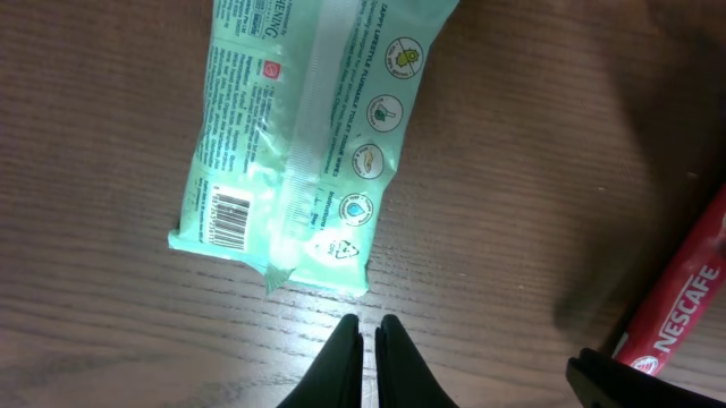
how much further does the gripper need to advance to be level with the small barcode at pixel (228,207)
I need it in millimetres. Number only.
52
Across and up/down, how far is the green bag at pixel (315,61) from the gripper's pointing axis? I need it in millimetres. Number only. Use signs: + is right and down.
(-16, -61)
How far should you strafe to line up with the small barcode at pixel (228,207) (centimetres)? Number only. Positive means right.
-5.1
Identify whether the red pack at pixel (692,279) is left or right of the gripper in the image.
right
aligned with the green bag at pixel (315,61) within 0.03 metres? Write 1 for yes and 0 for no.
0
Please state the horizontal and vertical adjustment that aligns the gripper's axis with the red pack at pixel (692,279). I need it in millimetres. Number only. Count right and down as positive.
(154, 34)
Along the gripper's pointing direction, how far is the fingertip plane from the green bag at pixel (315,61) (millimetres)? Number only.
60
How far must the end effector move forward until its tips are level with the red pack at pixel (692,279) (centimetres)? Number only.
6.8
